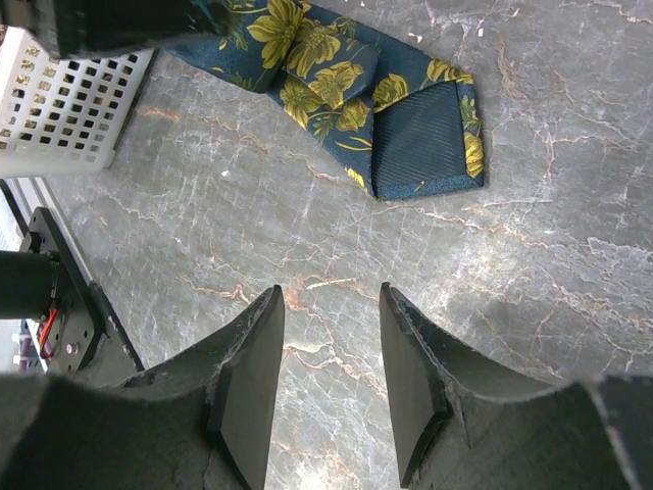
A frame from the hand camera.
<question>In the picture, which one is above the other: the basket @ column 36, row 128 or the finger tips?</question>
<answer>The basket @ column 36, row 128 appears above the finger tips in the picture.</answer>
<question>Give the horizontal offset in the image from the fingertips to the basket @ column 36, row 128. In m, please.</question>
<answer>Best guess: 0.219 meters left.</answer>
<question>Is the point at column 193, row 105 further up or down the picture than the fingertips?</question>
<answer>In the picture, the point at column 193, row 105 appears further up.</answer>
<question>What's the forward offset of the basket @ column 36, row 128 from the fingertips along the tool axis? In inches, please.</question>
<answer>Something like 7.5 inches.</answer>
